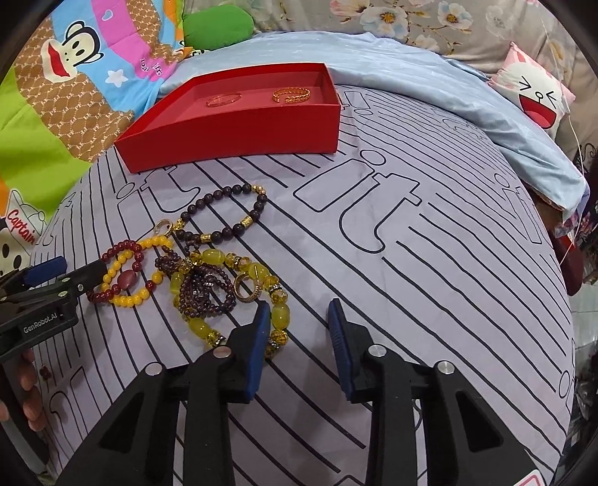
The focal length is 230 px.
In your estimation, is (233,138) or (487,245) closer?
(487,245)

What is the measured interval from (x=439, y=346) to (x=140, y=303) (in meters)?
0.193

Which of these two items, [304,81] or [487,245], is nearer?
[487,245]

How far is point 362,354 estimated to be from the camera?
0.076 meters

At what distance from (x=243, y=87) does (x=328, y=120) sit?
270 mm

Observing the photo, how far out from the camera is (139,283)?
0.138m

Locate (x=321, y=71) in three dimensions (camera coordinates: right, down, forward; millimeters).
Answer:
(35, -304, 304)

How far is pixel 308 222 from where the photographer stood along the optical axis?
6.31 inches

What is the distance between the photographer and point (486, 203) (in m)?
0.168

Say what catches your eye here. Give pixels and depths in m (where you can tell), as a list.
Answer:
- red tray (239, 135): 0.184 m
- blue sheet (430, 86): 0.300 m
- pink cat pillow (535, 97)

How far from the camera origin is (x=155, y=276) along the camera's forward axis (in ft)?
0.444

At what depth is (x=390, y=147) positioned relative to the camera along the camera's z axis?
8.40 inches

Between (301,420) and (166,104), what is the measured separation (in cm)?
39.5

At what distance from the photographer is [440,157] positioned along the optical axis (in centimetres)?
20.7

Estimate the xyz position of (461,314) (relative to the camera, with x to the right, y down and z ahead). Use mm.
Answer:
(103, 40, 118)

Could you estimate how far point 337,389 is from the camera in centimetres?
10.2
